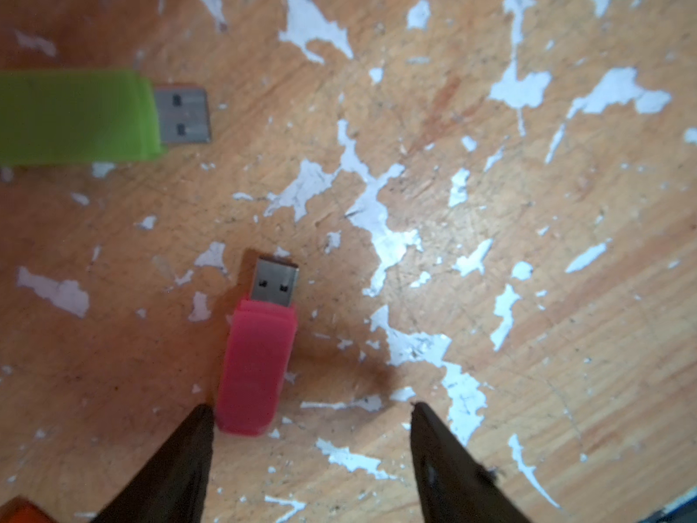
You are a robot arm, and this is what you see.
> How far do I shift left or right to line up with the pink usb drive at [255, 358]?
1.6 cm left
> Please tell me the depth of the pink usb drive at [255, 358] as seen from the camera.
approximately 8.3 cm
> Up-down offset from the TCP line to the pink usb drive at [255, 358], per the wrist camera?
2.5 cm up
